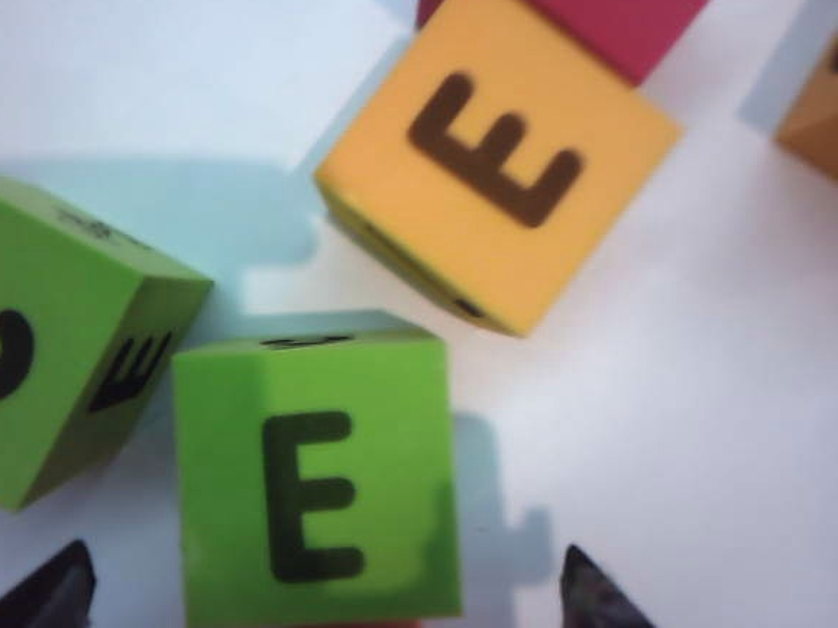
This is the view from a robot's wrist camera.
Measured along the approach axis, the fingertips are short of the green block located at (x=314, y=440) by 1.2 in.
